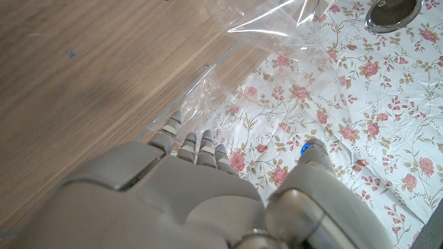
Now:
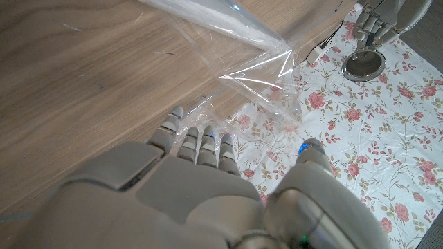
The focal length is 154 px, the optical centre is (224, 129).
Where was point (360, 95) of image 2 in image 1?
[377, 45]
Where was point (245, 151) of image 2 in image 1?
[255, 126]
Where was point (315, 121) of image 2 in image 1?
[329, 82]
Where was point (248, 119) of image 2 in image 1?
[255, 90]
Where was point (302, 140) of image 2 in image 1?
[315, 106]
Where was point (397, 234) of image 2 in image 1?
[422, 189]
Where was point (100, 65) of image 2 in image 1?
[58, 16]
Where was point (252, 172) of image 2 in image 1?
[266, 147]
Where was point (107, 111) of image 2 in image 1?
[91, 93]
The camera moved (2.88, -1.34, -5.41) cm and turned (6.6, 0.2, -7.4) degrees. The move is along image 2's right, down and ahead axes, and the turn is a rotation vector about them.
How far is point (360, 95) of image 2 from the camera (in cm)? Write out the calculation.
Same point in image 1: (377, 45)
Lens distortion: small, but non-square pixels can throw off triangulation
Depth ≈ 77.1 cm
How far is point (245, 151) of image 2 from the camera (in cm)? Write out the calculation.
Same point in image 1: (255, 126)
Lens distortion: small
With the camera's turn undone = (255, 126) rotated by (-6.6, -0.2, 7.4) degrees = (254, 148)
Parallax in x = 254 − 245 = 9 px, too small to triangulate
Depth ≈ 69.6 cm
